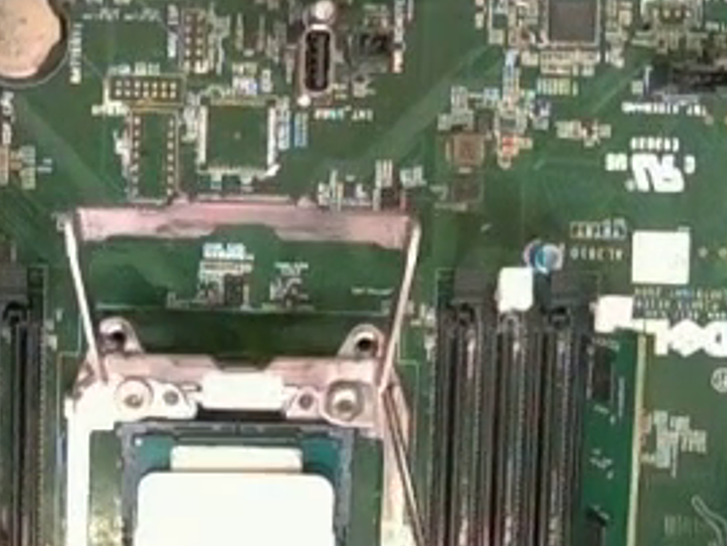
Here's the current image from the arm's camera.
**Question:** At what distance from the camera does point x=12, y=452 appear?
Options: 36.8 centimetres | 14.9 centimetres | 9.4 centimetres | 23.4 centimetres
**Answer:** 23.4 centimetres

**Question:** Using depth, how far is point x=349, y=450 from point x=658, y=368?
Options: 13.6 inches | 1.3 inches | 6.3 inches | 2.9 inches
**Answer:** 2.9 inches

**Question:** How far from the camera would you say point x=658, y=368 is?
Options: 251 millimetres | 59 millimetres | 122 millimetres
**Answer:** 251 millimetres

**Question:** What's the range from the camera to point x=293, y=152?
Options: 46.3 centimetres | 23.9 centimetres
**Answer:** 23.9 centimetres

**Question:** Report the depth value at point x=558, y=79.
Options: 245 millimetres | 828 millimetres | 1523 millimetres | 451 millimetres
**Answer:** 245 millimetres

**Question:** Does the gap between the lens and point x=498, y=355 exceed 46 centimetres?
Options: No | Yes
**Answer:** No

